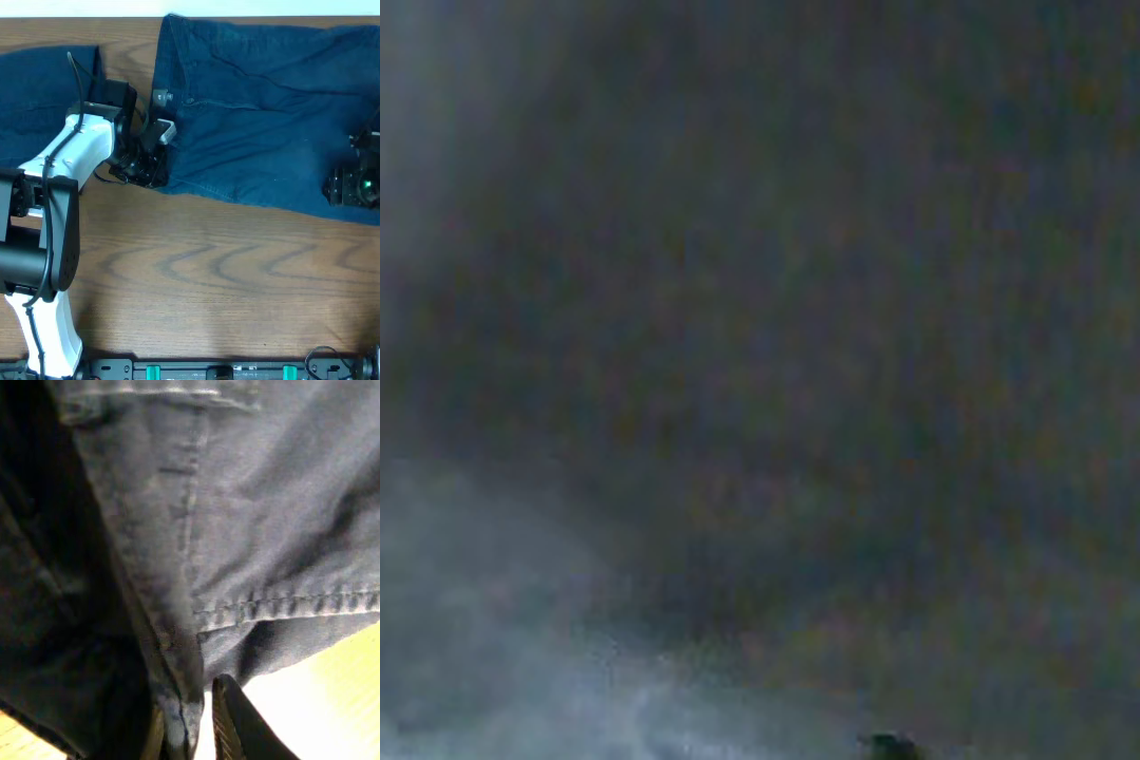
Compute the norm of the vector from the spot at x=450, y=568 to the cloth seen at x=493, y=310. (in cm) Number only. 3.1
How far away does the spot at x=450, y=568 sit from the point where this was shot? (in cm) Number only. 13.1
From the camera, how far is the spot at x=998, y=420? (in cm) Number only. 13.2
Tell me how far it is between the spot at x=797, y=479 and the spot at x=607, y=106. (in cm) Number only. 4.5
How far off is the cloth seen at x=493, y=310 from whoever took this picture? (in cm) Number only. 12.7
